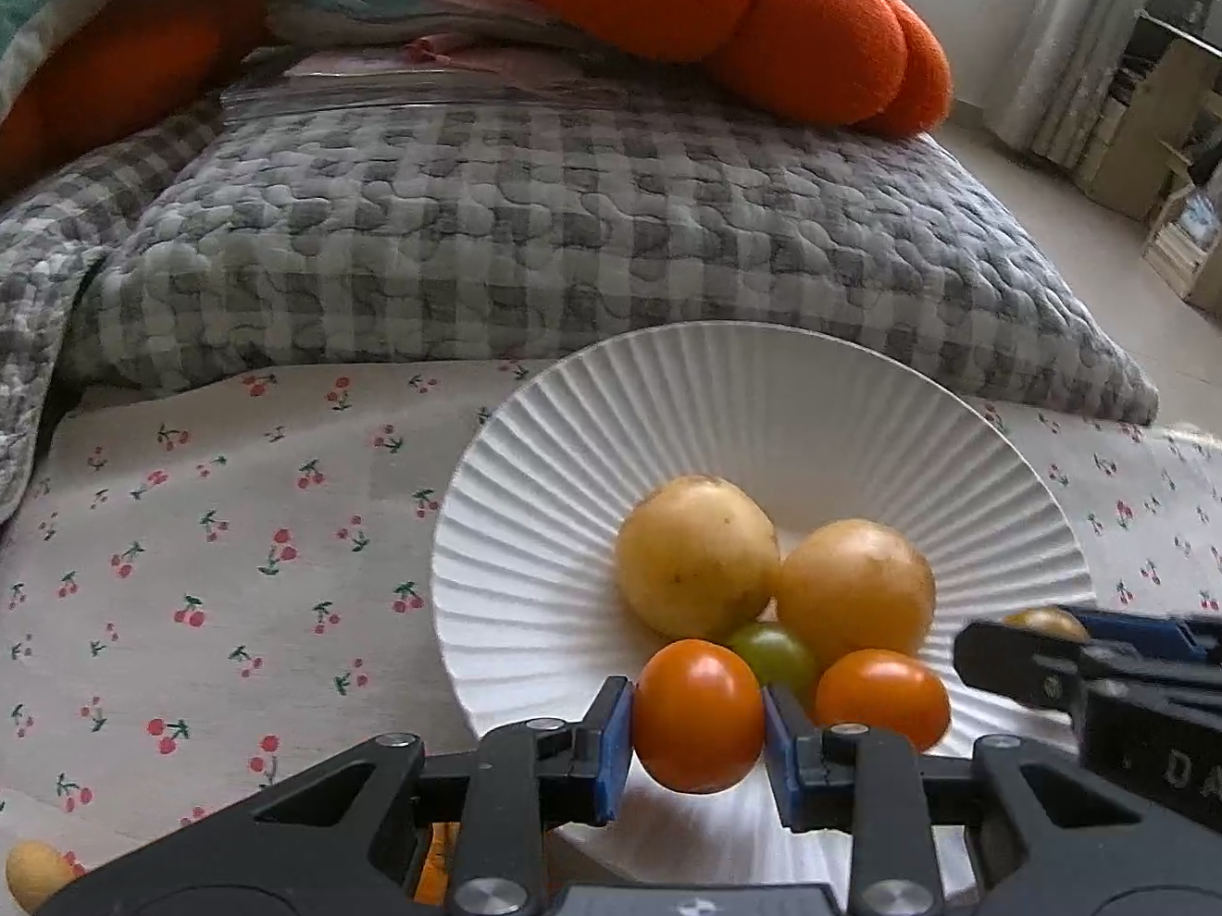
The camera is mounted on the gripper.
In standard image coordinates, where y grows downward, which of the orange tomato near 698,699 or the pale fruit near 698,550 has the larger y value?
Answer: the orange tomato
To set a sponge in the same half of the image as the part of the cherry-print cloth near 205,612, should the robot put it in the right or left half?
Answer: left
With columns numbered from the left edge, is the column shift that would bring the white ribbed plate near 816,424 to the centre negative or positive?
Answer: negative
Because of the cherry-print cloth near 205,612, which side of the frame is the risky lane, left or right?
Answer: left
